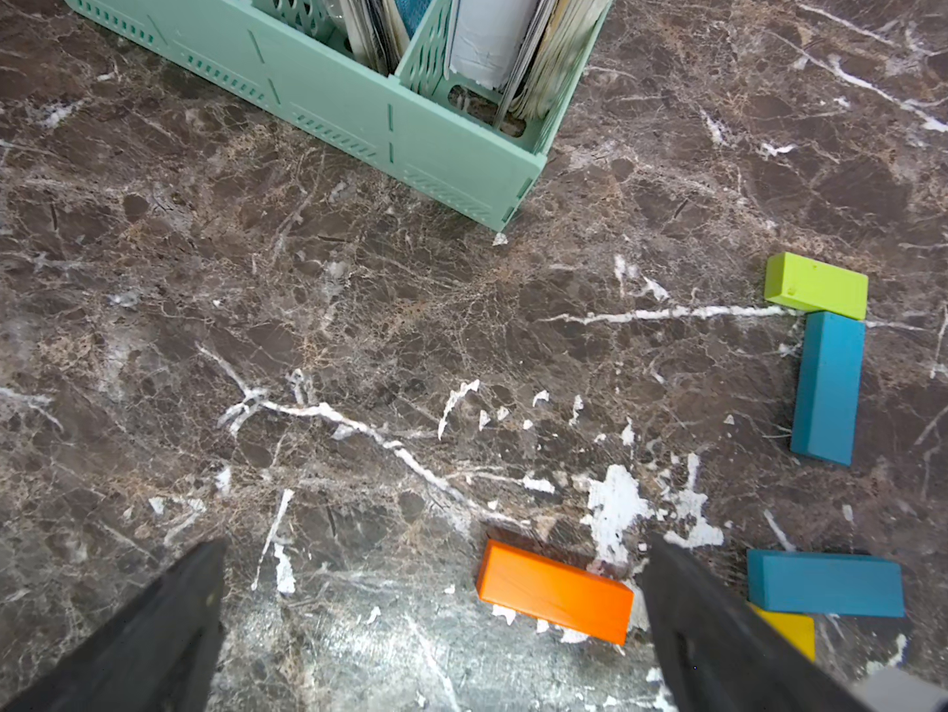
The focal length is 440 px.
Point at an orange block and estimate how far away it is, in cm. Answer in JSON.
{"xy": [533, 585], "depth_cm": 25.8}
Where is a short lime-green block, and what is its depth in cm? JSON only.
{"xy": [808, 284], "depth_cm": 29.4}
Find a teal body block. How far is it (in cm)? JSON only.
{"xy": [851, 585], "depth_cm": 26.7}
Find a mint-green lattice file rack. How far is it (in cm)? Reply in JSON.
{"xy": [223, 6], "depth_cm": 21.4}
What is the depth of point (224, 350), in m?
0.275
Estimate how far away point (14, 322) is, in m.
0.269
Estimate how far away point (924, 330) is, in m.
0.312
